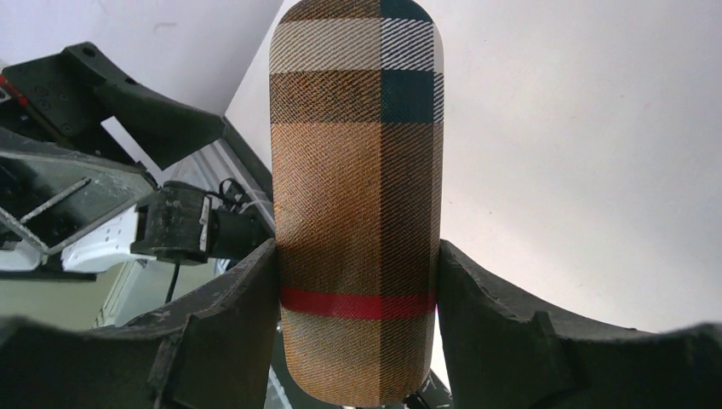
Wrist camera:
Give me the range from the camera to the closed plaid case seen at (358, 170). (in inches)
Roughly 4.8 inches.
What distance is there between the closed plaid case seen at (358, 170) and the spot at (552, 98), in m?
Roughly 0.239 meters.
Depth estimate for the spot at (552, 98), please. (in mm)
Roughly 290 millimeters.
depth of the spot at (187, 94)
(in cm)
Roughly 64.4 centimeters.
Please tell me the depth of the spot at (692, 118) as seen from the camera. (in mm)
Roughly 232 millimeters.
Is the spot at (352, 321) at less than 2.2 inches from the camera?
No.
